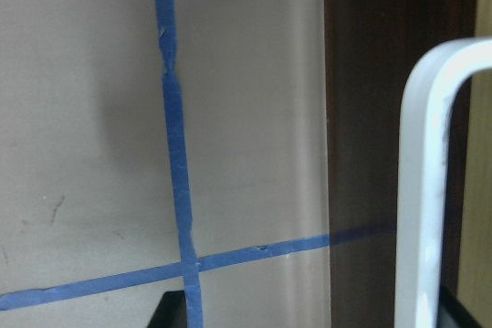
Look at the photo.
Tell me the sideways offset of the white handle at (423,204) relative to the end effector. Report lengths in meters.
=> The side offset from the fingertips to the white handle at (423,204) works out to 0.036 meters to the right.
